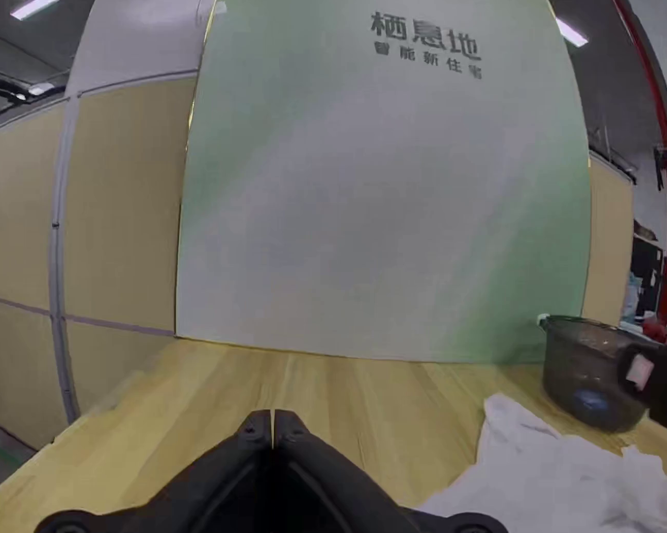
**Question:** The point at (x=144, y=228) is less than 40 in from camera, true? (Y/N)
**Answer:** Y

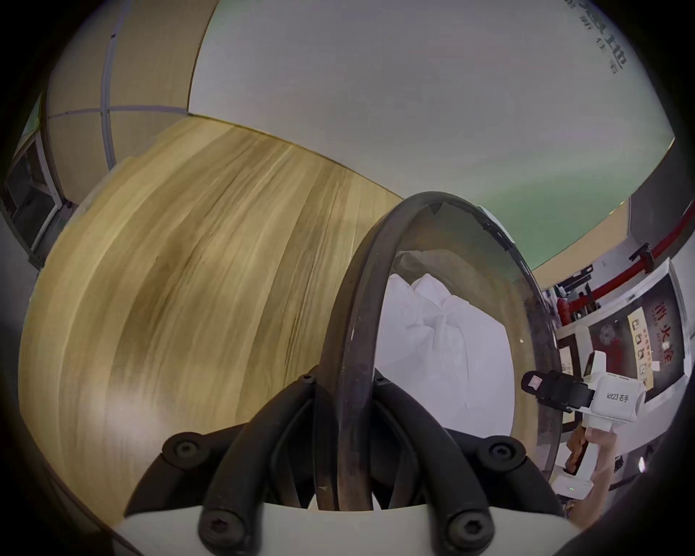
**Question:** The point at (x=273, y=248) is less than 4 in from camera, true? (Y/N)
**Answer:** N

